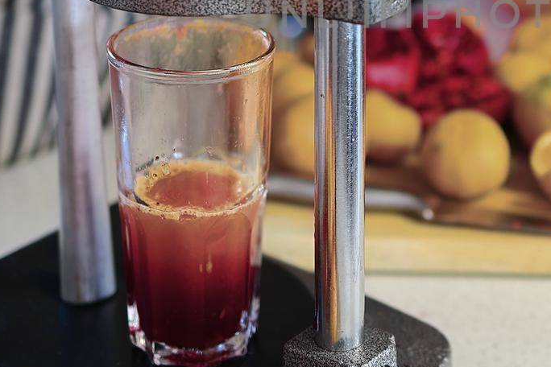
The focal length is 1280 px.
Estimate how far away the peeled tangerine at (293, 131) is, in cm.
88.2
